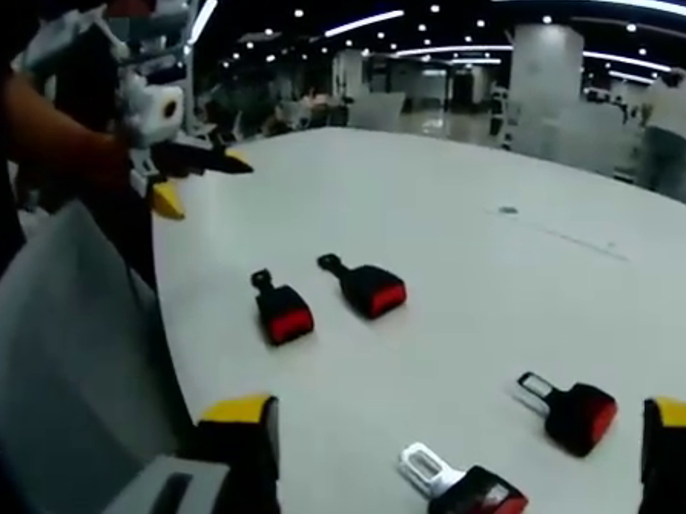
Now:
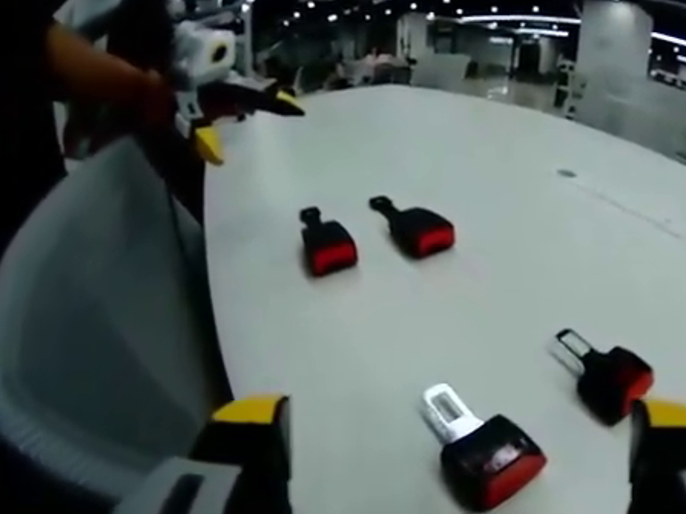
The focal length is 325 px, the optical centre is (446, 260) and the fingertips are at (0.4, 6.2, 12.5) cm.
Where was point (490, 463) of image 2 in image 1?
[477, 510]
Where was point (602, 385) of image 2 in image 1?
[569, 422]
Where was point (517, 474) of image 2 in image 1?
out of view
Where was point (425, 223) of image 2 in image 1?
[376, 280]
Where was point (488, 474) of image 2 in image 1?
out of view
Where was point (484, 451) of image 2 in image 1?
[468, 501]
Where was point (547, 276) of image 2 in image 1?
[500, 321]
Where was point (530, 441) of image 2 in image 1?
[509, 485]
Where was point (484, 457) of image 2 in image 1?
[469, 506]
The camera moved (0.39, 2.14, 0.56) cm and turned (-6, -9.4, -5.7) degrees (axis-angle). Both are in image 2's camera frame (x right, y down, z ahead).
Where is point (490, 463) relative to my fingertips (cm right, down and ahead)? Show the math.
Match in image 1: (477, 510)
Lens distortion: too large to triangulate
Estimated depth ~ 14.7 cm
Right of the camera ~ 2.3 cm
Down from the camera ~ 10.8 cm
From the fingertips = (right, down, depth) - fingertips = (2.3, 10.8, 14.7) - (0.4, 6.2, 12.5) = (1.9, 4.6, 2.2) cm
Between the fingers? no
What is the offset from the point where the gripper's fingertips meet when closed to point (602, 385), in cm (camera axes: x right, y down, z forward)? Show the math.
Match in image 1: (569, 422)
Lens distortion: too large to triangulate
Estimated depth ~ 19.3 cm
Right of the camera ~ 10.7 cm
Down from the camera ~ 8.6 cm
From the fingertips = (right, down, depth) - fingertips = (10.7, 8.6, 19.3) - (0.4, 6.2, 12.5) = (10.3, 2.4, 6.8) cm
Between the fingers? no
